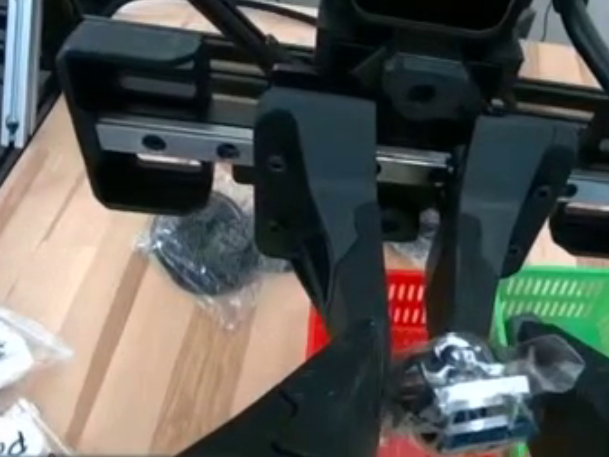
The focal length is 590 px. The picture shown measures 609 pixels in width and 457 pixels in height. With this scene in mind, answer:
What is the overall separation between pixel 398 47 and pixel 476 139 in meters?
0.04

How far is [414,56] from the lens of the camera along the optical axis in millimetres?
160

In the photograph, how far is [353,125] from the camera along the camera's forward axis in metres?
0.15

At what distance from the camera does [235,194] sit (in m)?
0.51

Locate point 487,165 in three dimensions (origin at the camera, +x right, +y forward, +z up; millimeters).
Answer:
(47, 147, 16)

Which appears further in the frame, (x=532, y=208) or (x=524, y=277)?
(x=524, y=277)

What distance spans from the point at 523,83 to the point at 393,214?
51.1cm

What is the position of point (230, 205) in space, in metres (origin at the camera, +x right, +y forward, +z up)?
(-0.058, 0.496, 0.019)

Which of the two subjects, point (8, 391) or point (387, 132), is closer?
point (387, 132)

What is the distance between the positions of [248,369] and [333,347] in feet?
1.14

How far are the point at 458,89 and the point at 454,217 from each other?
0.127 ft

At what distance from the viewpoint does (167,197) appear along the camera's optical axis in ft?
0.64

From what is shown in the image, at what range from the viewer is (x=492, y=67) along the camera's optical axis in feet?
0.53

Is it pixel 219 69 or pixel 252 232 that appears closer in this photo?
pixel 252 232

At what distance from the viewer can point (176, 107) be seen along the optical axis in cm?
17.3

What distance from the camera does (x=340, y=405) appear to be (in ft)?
0.23

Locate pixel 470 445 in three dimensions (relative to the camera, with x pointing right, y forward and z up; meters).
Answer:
(0.026, 0.088, -0.034)

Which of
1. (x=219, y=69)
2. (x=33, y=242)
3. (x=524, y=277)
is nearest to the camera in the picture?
(x=524, y=277)

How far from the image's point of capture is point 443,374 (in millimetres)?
95

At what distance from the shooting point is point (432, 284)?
150mm

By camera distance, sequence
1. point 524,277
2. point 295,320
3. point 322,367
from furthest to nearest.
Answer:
point 295,320
point 524,277
point 322,367

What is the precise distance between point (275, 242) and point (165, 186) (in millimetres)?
44

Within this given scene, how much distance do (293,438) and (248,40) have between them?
0.54 m
